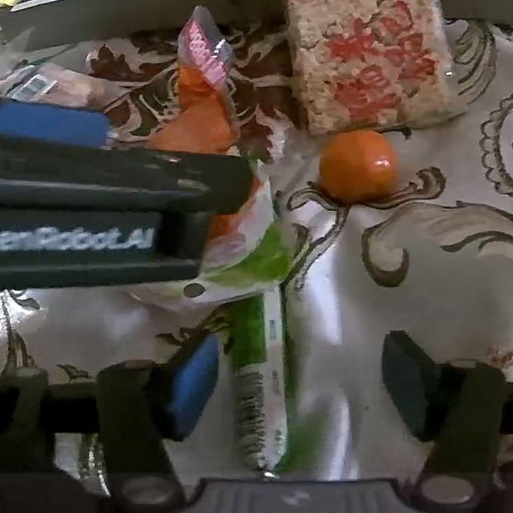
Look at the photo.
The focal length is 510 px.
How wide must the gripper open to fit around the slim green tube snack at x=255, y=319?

About 1.7 cm.

